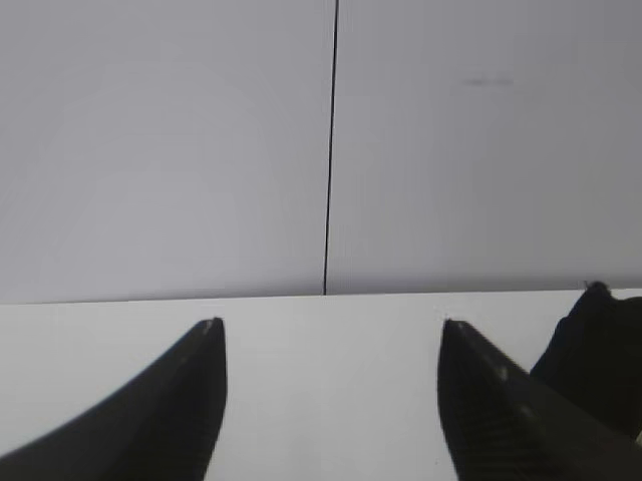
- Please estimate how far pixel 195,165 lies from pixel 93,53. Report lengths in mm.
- About 133 millimetres.
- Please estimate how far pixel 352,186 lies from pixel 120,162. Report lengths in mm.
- About 232 millimetres.
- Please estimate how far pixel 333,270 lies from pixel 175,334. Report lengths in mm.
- About 179 millimetres.
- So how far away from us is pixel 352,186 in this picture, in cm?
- About 50.3 centimetres.
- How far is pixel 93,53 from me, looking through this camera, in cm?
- About 45.5 centimetres.
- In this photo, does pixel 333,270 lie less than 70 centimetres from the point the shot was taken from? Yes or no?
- Yes.
